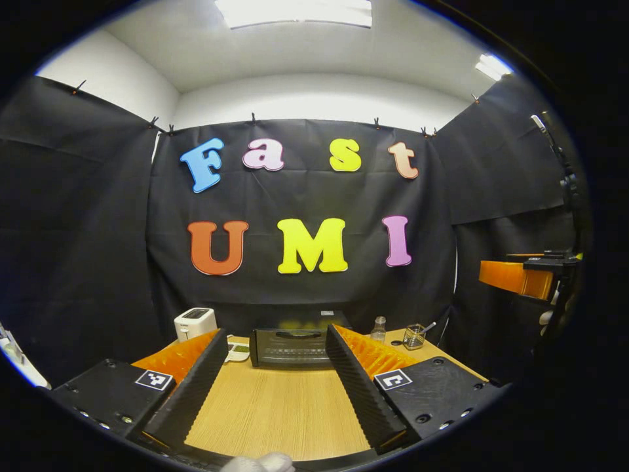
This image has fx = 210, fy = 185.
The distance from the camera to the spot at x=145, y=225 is 78.3 cm.
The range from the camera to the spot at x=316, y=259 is 95.8 cm.
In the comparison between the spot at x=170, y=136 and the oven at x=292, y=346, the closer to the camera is the oven at x=292, y=346.
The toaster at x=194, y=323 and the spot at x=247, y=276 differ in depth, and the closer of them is the toaster at x=194, y=323.
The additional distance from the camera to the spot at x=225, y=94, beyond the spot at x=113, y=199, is 64.1 cm.
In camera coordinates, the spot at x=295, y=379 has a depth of 50.8 cm.
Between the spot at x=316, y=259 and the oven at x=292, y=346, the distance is 48.1 cm.
